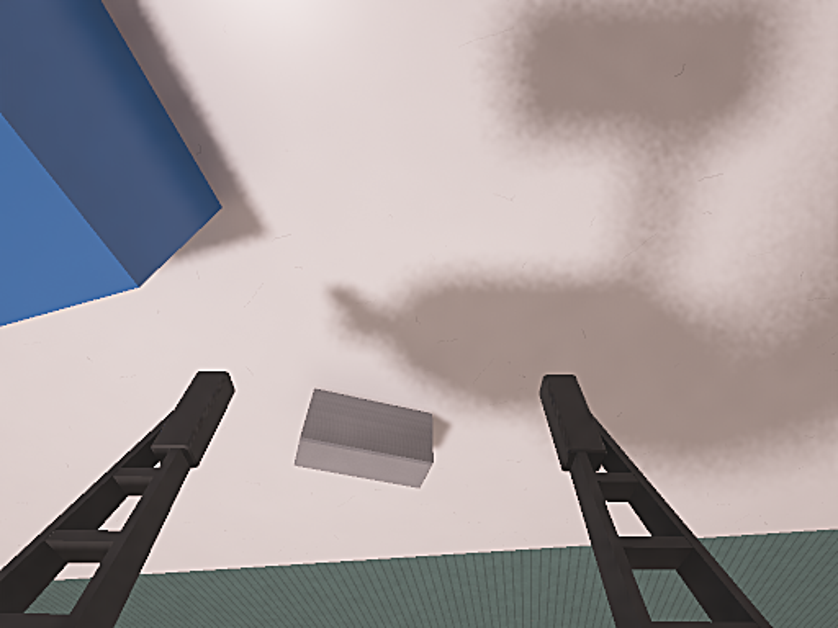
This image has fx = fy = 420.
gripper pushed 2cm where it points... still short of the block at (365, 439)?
Yep.
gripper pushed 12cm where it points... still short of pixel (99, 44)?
Nope.
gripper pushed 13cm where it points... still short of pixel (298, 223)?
Nope.
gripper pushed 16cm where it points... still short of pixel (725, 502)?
Nope.
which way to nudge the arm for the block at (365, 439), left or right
left
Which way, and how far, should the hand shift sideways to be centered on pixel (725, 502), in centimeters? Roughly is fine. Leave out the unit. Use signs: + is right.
22
